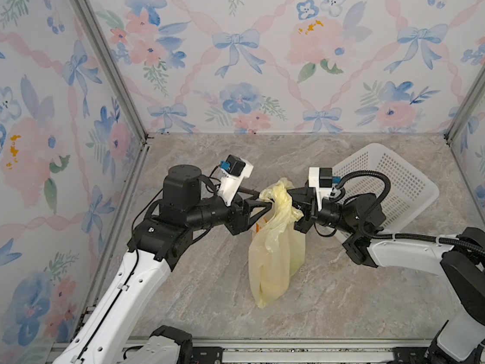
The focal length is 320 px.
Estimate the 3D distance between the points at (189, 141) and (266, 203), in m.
0.65
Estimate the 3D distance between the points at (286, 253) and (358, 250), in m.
0.17
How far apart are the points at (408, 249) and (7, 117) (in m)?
0.80
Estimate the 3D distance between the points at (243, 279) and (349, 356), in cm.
32.6
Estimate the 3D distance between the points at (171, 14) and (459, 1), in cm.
80.5
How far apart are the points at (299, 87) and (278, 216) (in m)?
0.59
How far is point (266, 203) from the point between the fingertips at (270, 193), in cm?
2.7
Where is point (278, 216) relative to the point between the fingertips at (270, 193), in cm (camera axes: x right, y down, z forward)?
1.7, 4.8, -1.9
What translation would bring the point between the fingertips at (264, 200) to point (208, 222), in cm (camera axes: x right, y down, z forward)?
-10.3, 3.3, -9.8
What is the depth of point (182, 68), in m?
1.05
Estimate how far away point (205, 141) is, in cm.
121.6
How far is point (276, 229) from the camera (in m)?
0.65
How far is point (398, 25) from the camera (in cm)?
95.2
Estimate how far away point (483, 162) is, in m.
1.09
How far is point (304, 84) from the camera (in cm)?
110.7
